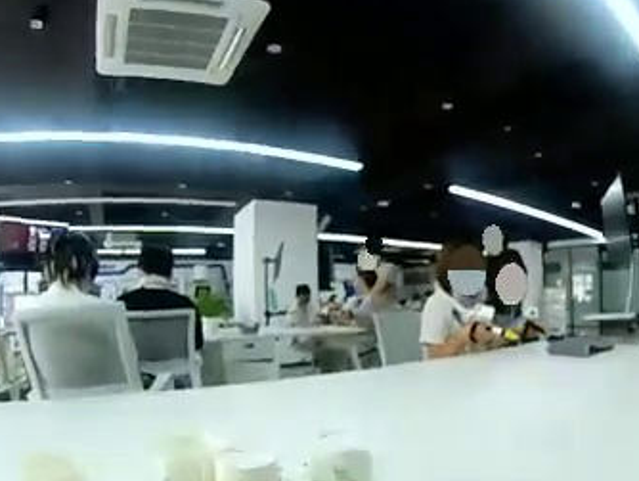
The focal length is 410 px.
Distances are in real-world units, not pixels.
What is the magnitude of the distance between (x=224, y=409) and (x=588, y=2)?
272.2 cm

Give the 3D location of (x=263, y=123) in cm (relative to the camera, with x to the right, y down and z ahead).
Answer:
(-56.1, -112.8, 378.7)

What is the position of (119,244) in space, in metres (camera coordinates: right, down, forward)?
(-3.067, -0.063, 5.705)

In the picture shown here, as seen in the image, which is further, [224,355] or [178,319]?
[224,355]

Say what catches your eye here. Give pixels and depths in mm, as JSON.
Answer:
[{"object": "table", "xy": [580, 430], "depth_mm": 469}]

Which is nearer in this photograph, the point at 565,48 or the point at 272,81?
the point at 565,48

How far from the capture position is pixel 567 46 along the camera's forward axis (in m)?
2.21

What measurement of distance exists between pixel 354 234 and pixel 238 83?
3154 mm

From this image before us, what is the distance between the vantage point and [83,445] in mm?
500

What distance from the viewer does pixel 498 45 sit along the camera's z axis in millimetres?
2395

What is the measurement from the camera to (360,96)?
3.29 m

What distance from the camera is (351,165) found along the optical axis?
4561mm

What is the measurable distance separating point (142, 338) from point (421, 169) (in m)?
3.66

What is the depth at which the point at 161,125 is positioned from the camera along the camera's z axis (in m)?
3.74

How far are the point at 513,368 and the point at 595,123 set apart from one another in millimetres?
3147

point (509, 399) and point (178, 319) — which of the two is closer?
point (509, 399)

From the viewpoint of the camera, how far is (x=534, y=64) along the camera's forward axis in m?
2.50

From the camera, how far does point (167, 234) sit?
19.660ft
